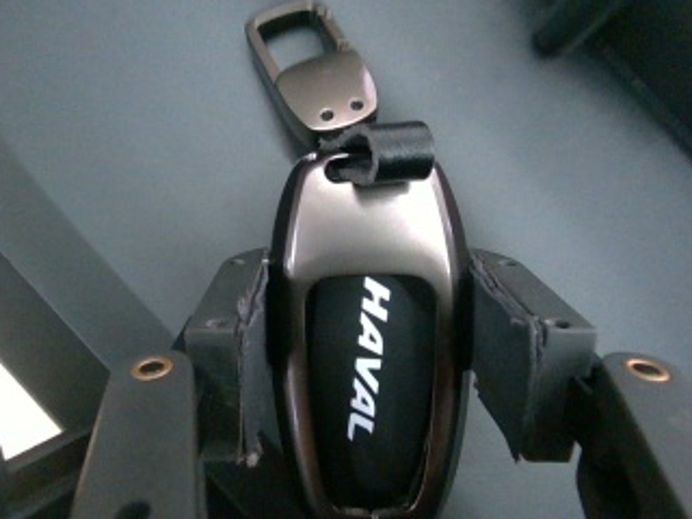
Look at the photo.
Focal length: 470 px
camera-to-dark metal car key fob at pixel x=368, y=357 distance (mm) = 84
sensor-to-black oval tray at pixel x=87, y=130 distance (mm) = 116
depth at the surface at x=316, y=405 (mm) = 84
depth to the surface at x=297, y=22 (mm) = 121
viewer distance to the surface at x=563, y=290 (mm) = 124
depth to the surface at x=308, y=398 (mm) = 84
which farther the surface at x=478, y=433 or the surface at x=522, y=394 = surface at x=478, y=433
the surface at x=526, y=182 observed depth (mm) = 125
